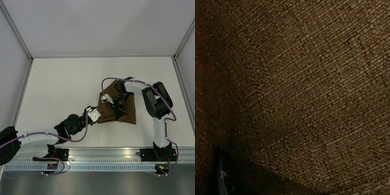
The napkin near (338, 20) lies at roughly 12 centimeters from the camera.
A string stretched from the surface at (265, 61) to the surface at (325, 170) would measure 4 centimeters.
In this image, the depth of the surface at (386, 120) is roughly 12 centimeters.
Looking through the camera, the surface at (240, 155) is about 14 centimeters away.
